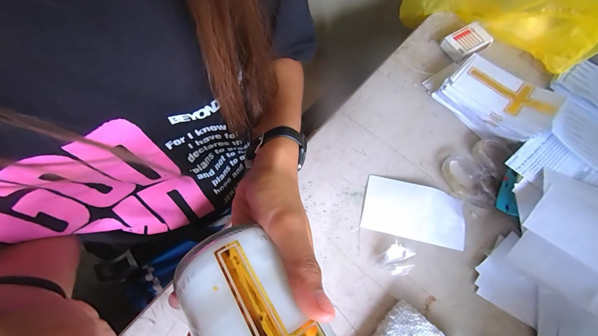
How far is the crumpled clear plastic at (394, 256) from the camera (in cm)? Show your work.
Endpoints: (381, 253), (408, 273)
True size ≈ 3.4 cm
Apparent size = √((408 − 381)² + (273 − 253)²) = 34 px
Focal length ≈ 260 px
Depth = focal length × true size ÷ apparent size = 260 × 3.4 ÷ 34 = 26.0 cm
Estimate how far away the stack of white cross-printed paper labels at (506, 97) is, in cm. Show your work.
Endpoints: (445, 79), (550, 130)
True size ≈ 14.0 cm
Apparent size = √((550 − 445)² + (130 − 79)²) = 117 px
Depth = focal length × true size ÷ apparent size = 260 × 14.0 ÷ 117 = 31.1 cm
